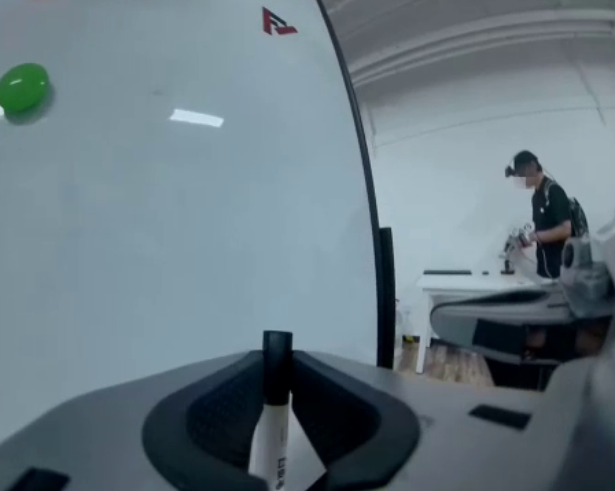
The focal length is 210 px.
What is the distance between the camera and the spot at <126, 81>, in cm? Answer in a sentence.
The distance from the camera to the spot at <126, 81> is 7.4 cm.

how far away is the spot at <131, 350> from the camera in this shot
Answer in cm. Answer in a sentence.
Looking through the camera, the spot at <131, 350> is about 7.5 cm away.

Where along the depth axis is the spot at <273, 320>, counting from the camera, in cm? Answer in a sentence.
The spot at <273, 320> appears at a camera distance of 14.7 cm.

Calculate the distance from the spot at <126, 81> to the spot at <273, 320>. Answer in cm. Answer in a sentence.
Going straight from the spot at <126, 81> to the spot at <273, 320> covers 18.6 cm.

